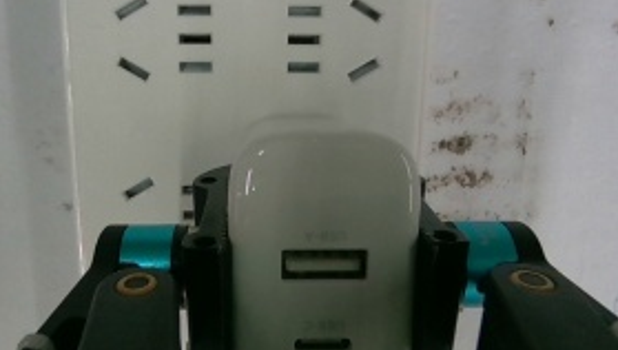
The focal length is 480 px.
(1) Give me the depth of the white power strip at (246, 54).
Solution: The white power strip at (246, 54) lies at roughly 111 mm from the camera.
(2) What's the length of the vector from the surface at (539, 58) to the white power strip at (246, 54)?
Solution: The segment joining the surface at (539, 58) and the white power strip at (246, 54) has a length of 92 mm.
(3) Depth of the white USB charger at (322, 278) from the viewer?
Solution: The z-distance from the camera to the white USB charger at (322, 278) is 81 mm.
